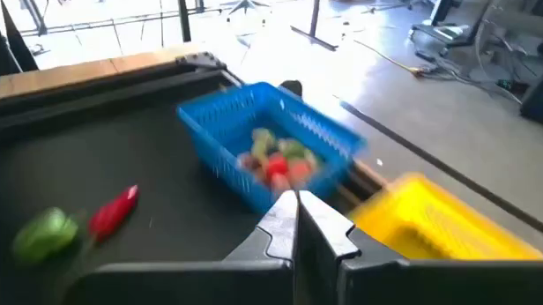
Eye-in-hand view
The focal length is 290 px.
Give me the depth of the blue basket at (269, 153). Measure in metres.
0.30 m
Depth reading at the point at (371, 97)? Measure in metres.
2.22 m
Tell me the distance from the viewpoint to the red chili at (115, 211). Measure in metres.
0.24 m
